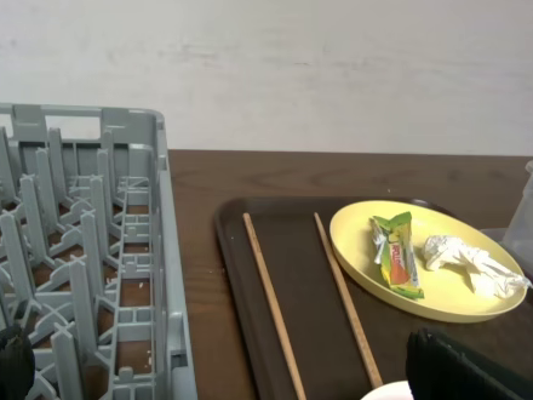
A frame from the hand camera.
### What is the projected distance from the fingertips to the plate located at (x=428, y=262) along the approach direction? Answer in a sentence.
The along-axis distance from the fingertips to the plate located at (x=428, y=262) works out to 26.0 cm.

### Should the hand be moved left or right to match up with the plate located at (x=428, y=262)? Answer in a sentence.
Compared with the jaws, the plate located at (x=428, y=262) is off to the right.

